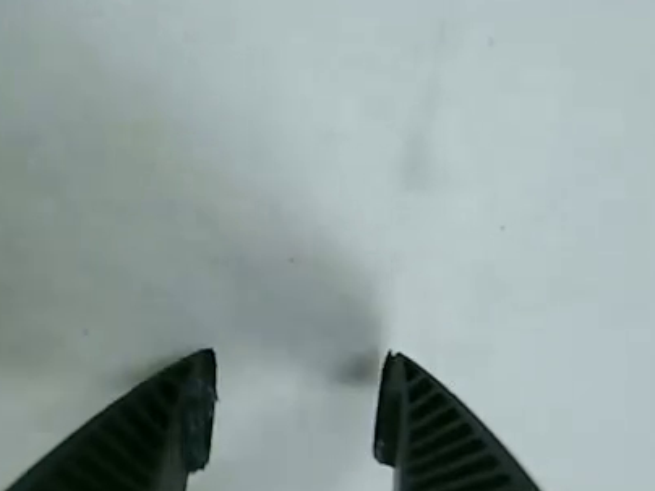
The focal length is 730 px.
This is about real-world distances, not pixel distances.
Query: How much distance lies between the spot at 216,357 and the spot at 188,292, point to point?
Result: 1.4 centimeters
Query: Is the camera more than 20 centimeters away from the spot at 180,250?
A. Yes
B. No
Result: B
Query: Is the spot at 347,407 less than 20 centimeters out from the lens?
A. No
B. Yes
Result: B
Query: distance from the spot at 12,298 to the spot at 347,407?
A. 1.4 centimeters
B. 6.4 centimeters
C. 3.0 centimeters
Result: B
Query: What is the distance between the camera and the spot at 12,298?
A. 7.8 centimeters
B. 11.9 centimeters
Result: B
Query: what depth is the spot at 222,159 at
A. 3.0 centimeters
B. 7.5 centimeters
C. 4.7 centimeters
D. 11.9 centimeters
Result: D
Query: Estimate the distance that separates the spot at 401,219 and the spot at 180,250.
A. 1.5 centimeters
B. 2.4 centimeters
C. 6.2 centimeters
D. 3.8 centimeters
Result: D
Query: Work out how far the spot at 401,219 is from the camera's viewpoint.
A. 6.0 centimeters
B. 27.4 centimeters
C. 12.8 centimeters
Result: C
